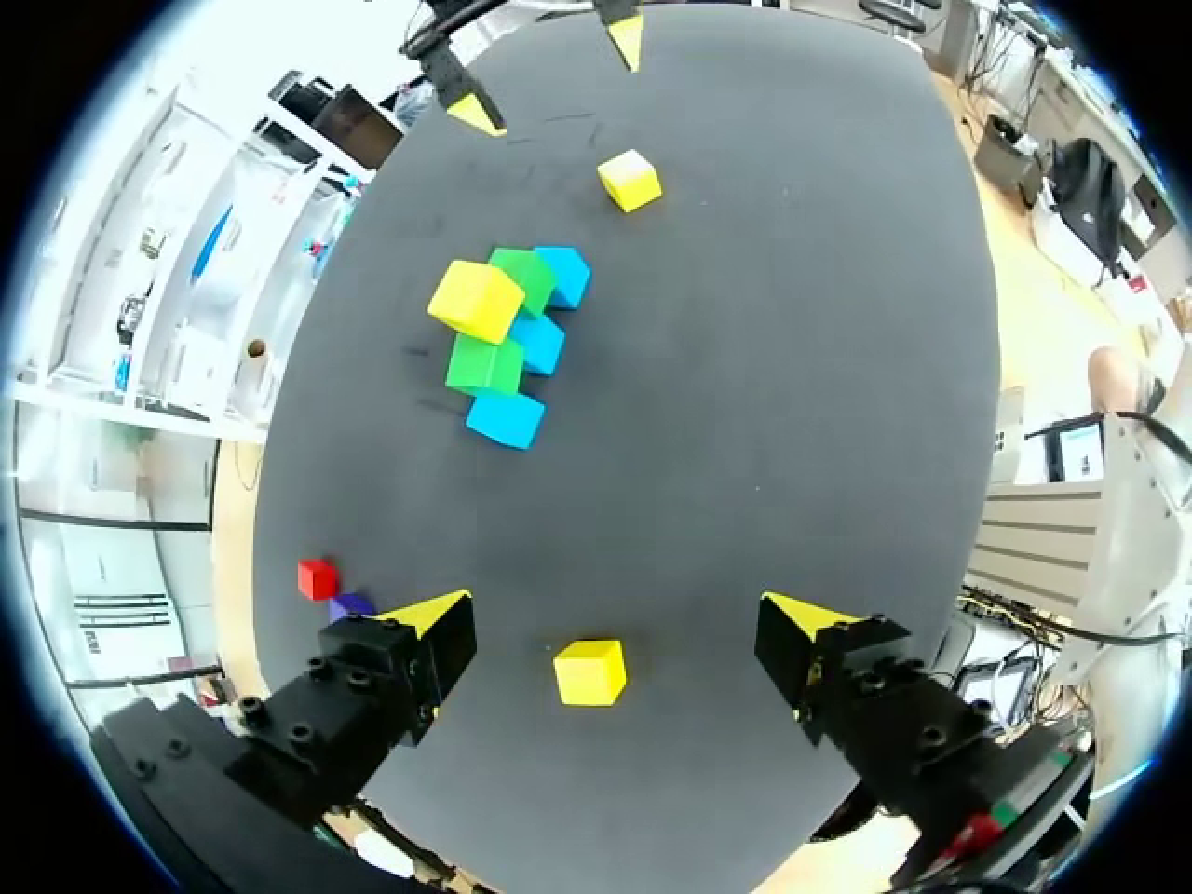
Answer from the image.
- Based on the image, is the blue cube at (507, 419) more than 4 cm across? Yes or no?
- No
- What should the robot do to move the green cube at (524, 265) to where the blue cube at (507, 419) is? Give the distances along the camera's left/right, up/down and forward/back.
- Left: 1.2 cm, down: 8.1 cm and forward: 2.5 cm
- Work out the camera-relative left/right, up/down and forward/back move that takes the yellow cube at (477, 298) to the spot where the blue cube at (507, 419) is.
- Right: 0.1 cm, down: 5.0 cm and forward: 5.5 cm
